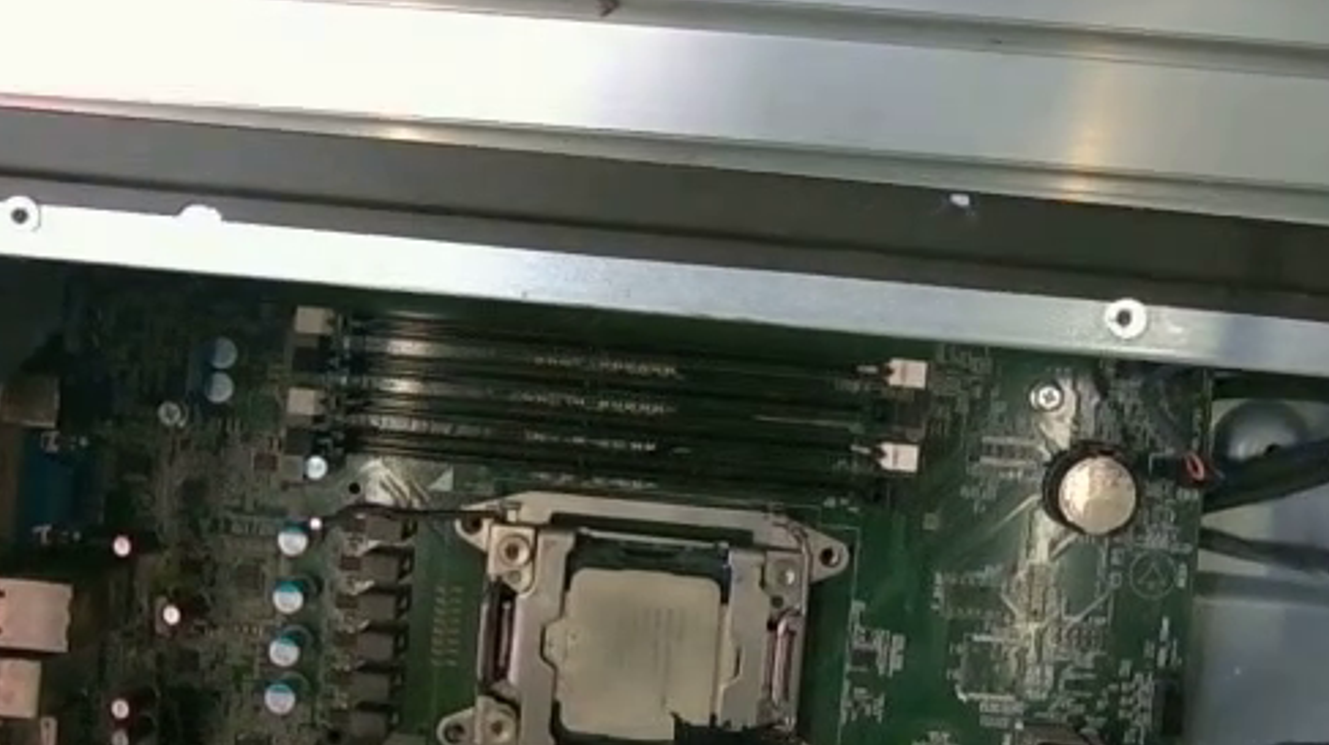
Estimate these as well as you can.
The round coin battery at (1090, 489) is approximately 1.0 inches in width.
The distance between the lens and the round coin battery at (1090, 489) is 11.0 inches.
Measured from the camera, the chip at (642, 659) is 11.0 inches away.
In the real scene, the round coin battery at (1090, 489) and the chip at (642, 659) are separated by 4.9 inches, point to point.
